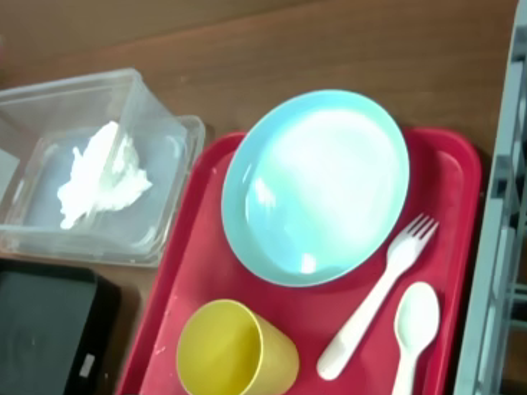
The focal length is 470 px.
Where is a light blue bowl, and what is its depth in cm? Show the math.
Position in the image: (319, 170)
Opposite edges: (268, 281), (361, 96)
Apparent size = √((361 - 268)² + (281 - 96)²) = 207 px
Real size ≈ 18.7 cm
Depth = focal length × real size / apparent size = 470 × 18.7 / 207 = 42.5 cm
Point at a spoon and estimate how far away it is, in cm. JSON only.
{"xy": [418, 308], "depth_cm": 35.8}
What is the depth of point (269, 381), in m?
0.343
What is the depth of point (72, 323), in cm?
53.6
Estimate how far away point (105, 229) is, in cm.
52.1
